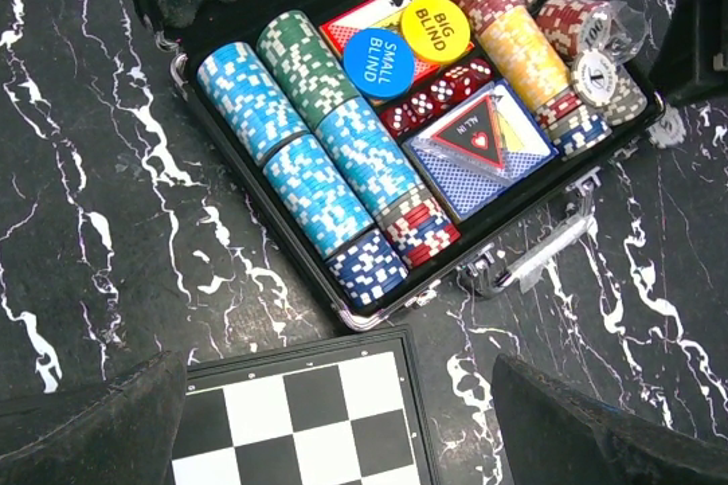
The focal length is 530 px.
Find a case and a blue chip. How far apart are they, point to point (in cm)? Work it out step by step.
Case: pixel (222, 23), depth ≈ 32.4 cm
Blue chip: pixel (376, 55), depth ≈ 35.0 cm
Gap across the image ≈ 9.8 cm
Depth gap = 35.0 - 32.4 = 2.6 cm
Distance = √(gap across the image² + depth gap²) = √(9.8² + 2.6²) = 10.1 cm
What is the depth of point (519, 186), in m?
0.361
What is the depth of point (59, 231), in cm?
32.7
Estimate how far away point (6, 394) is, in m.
0.307
